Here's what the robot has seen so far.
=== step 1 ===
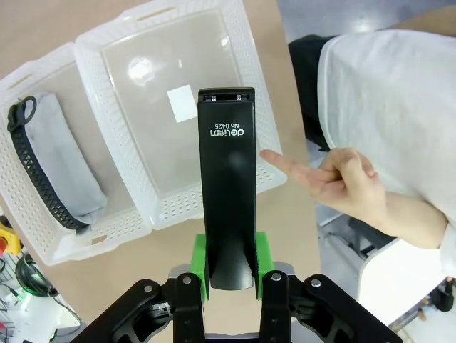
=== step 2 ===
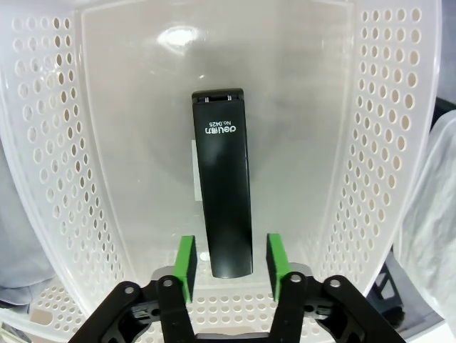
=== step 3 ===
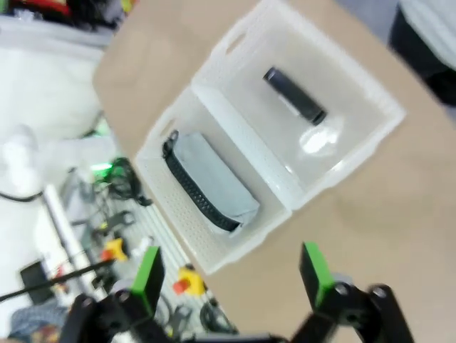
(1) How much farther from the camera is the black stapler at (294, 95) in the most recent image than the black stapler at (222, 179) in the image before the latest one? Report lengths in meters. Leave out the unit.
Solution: 0.248
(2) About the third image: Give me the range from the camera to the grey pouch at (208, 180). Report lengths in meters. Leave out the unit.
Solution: 0.497
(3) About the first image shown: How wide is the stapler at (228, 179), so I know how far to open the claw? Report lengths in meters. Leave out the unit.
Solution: 0.025
